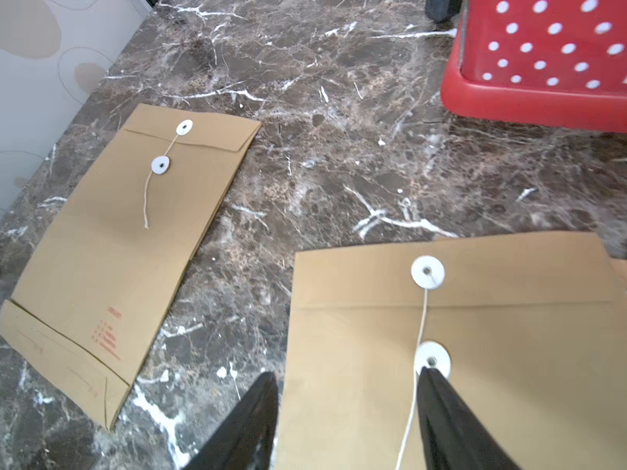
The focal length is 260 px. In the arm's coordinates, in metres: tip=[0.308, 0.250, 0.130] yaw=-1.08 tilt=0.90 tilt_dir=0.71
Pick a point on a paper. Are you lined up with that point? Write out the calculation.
Paper: at (82, 314)
Spot straight below the gripper: (389, 369)
Gap right in the image ≈ -0.353 m
Gap up in the image ≈ 0.047 m
Image right, in the arm's axes = (cos(yaw), sin(yaw)) = (cos(-1.08), sin(-1.08)) = (0.471, -0.882)
Image up, in the arm's axes = (-sin(yaw), cos(yaw)) = (0.882, 0.471)
Move = gap right · image right + gap up · image up = -0.353 · (0.471, -0.882) + 0.047 · (0.882, 0.471) = (-0.125, 0.333) m
Goal = tip + move = (0.308, 0.250) + (-0.125, 0.333) = (0.183, 0.583) m
Length of the move = √((-0.125)² + 0.333²) = 0.356 m
Lined up (within 0.02 m)? 0.356 ≥ 0.02, so no
